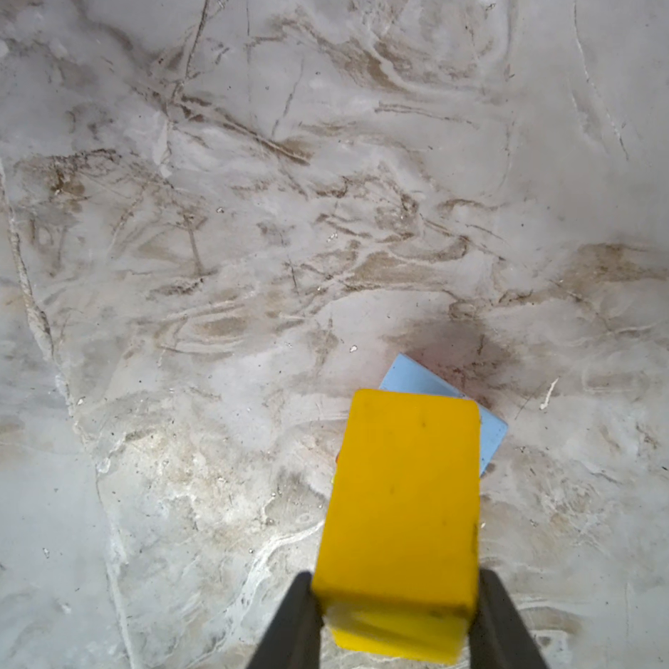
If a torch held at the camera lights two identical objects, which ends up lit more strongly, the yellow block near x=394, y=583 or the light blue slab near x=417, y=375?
the yellow block
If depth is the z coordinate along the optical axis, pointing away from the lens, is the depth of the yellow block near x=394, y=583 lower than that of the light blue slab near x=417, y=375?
yes
